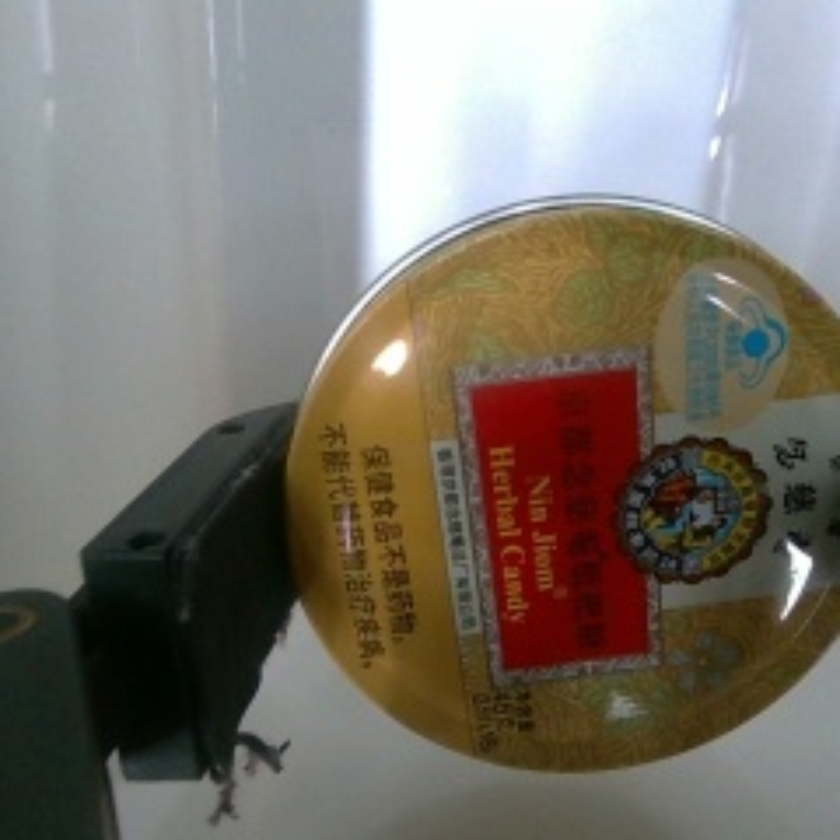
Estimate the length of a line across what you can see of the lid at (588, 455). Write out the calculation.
True size ≈ 6.5 cm
Edges: (588, 201), (588, 768)
Size in pixels = 768 − 201 = 567 px
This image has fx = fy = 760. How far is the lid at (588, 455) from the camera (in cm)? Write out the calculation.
Distance from the camera = focal length × true size ÷ size in pixels = 760 × 6.5 ÷ 567 = 8.7 cm
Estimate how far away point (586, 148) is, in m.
0.169
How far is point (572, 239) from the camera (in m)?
0.075
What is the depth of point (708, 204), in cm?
17.5
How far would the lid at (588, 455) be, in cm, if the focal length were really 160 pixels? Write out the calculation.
Distance from the camera = focal length × true size ÷ size in pixels = 160 × 6.5 ÷ 567 = 1.8 cm
